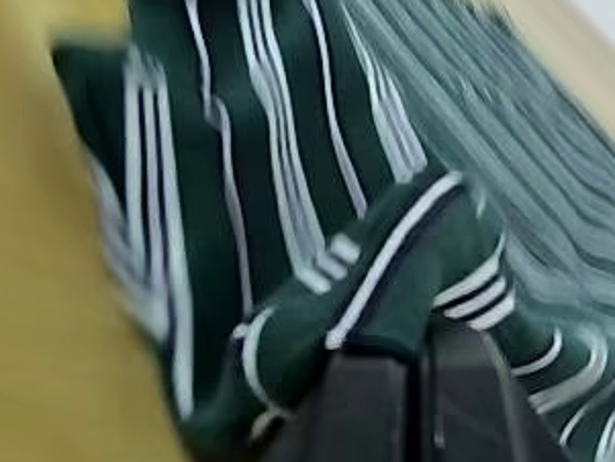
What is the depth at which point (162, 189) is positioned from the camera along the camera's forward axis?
0.159 meters

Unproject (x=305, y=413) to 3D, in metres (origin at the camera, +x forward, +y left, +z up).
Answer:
(0.069, 0.000, -0.021)

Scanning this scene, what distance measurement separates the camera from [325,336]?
0.270 feet

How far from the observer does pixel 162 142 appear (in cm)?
16.8

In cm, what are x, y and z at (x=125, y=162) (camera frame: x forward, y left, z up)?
(16.2, 4.5, 1.7)

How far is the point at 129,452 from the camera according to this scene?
0.387 ft

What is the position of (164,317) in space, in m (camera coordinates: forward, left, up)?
(0.140, 0.032, -0.020)

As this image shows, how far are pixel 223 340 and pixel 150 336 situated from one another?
1.6cm

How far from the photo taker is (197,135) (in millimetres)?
174

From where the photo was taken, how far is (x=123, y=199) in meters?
0.156

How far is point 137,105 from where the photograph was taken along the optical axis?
0.564 ft

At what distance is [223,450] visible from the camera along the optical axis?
12.2 cm

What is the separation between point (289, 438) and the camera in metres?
0.067
